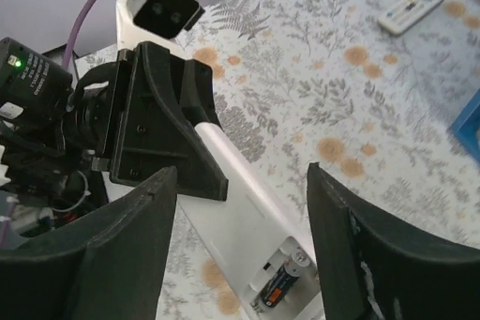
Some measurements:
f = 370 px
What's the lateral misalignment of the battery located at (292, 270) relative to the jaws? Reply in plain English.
25 millimeters to the right.
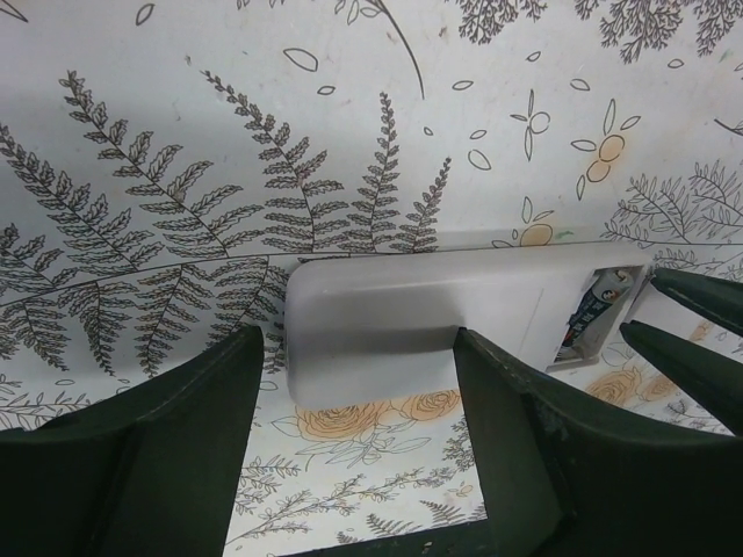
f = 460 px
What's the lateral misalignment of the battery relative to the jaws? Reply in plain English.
92 millimeters to the right.
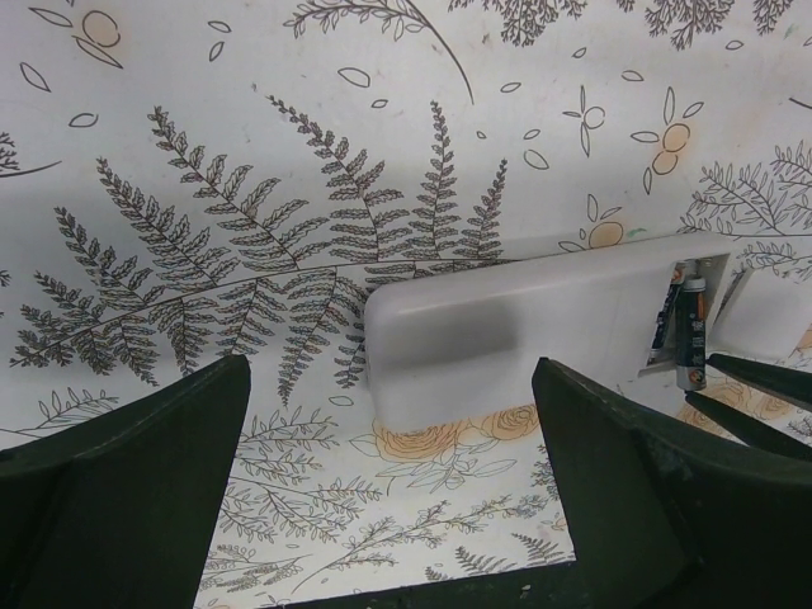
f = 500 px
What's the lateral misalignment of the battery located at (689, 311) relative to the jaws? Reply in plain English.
106 millimeters to the right.
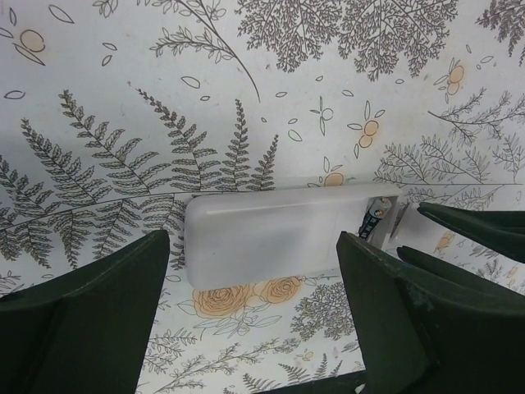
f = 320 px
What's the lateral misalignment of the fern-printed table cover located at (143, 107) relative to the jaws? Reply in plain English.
48 millimeters to the left.
